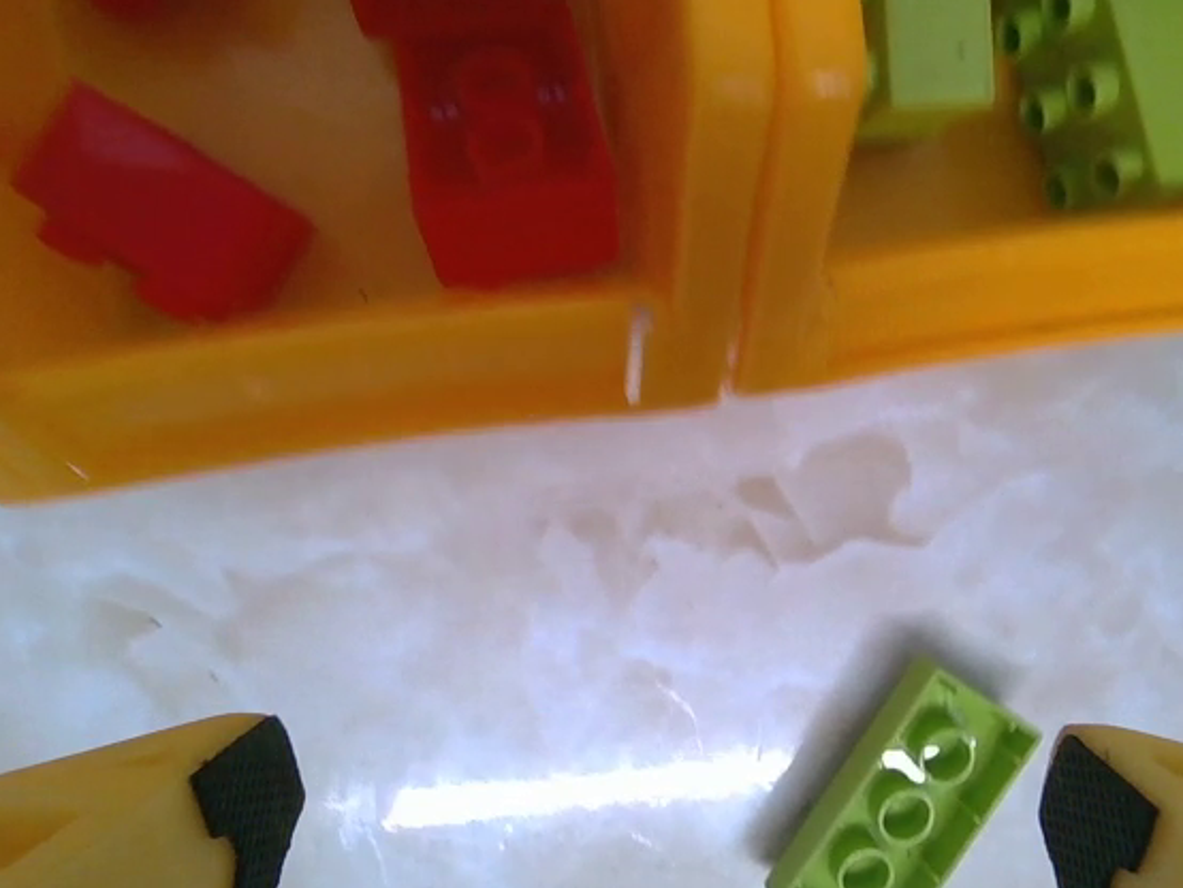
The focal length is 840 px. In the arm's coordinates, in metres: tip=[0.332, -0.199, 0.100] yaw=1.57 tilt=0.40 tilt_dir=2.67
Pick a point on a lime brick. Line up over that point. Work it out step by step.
Lime brick: at (906, 807)
Going straight down, the gripper lands at: (590, 574)
Offset right in the picture ≈ 0.070 m
Offset up in the picture ≈ -0.054 m
Picture right, in the arm's axes = (cos(yaw), sin(yaw)) = (cos(1.57), sin(1.57)) = (0.001, 1.000)
Picture up, in the arm's axes = (-sin(yaw), cos(yaw)) = (-1.000, 0.001)
Move = offset right × picture right + offset up × picture up = 0.070 × (0.001, 1.000) + (-0.054) × (-1.000, 0.001) = (0.054, 0.070) m
Target = tip + move = (0.332, -0.199) + (0.054, 0.070) = (0.386, -0.129) m
Distance to move = √(0.054² + 0.070²) = 0.088 m
Lined up before the move (within 0.02 m)? 0.088 ≥ 0.02, so no
